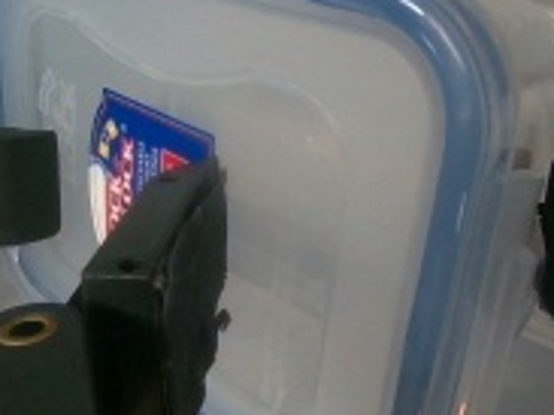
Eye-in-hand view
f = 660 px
the surface at (280, 389) depth (from camera): 0.095 meters
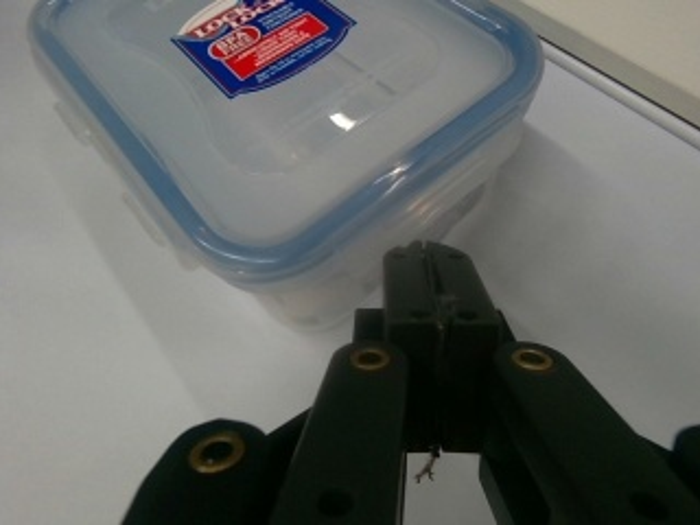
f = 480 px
the surface at (71, 149) depth (from camera): 0.180 meters
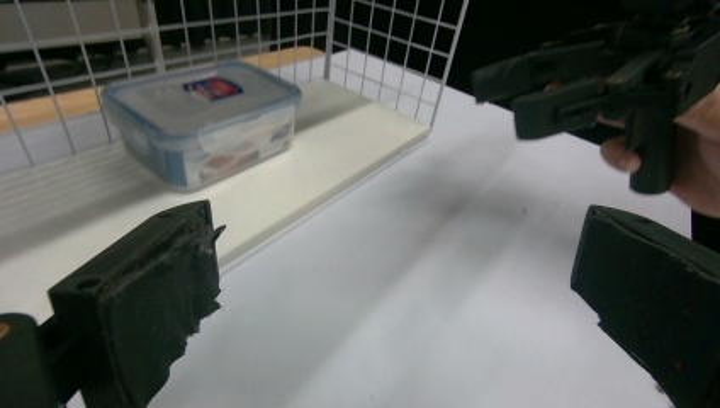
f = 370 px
the surface at (474, 385) depth (from camera): 0.196 meters
